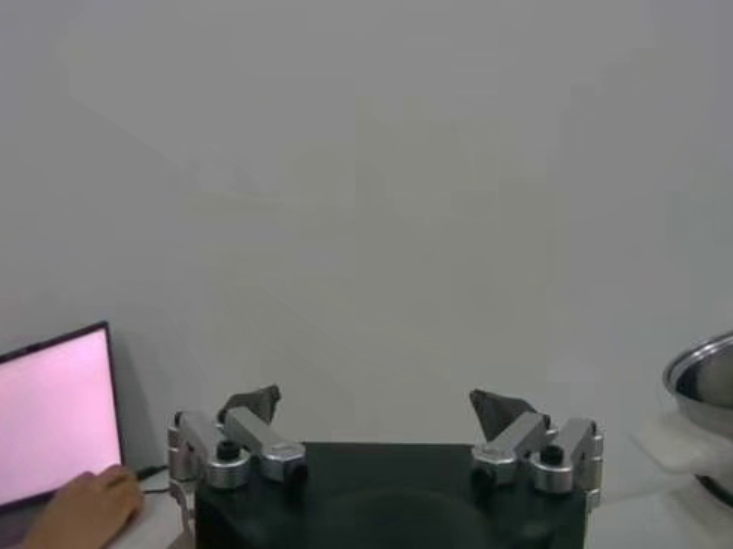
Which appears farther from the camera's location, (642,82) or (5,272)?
(5,272)

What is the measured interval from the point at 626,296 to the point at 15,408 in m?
0.926

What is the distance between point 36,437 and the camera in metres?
0.742

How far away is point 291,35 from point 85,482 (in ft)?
2.086

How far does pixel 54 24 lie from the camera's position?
2.543 feet

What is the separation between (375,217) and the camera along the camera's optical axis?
2.306ft

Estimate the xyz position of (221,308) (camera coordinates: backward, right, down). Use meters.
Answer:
(-0.746, -0.221, 0.051)

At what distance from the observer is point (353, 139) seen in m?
0.705

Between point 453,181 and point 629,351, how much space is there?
0.326m

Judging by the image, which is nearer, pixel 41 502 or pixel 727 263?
pixel 727 263

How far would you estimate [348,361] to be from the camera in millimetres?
713

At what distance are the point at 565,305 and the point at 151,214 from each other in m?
0.627

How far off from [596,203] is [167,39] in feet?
2.207

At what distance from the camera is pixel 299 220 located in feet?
2.368

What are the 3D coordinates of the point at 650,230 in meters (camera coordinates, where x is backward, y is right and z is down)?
(-0.644, 0.370, -0.057)

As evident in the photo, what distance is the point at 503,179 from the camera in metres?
0.673

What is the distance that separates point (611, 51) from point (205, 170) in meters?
0.591

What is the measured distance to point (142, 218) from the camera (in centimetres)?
76.4

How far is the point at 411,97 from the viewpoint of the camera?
0.690 m

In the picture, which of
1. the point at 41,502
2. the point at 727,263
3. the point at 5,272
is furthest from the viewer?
the point at 5,272

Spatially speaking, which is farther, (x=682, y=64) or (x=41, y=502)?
(x=41, y=502)

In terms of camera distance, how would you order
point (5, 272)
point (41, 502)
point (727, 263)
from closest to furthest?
1. point (727, 263)
2. point (41, 502)
3. point (5, 272)

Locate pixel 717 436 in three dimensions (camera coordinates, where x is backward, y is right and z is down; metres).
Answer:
(-0.332, 0.237, 0.109)
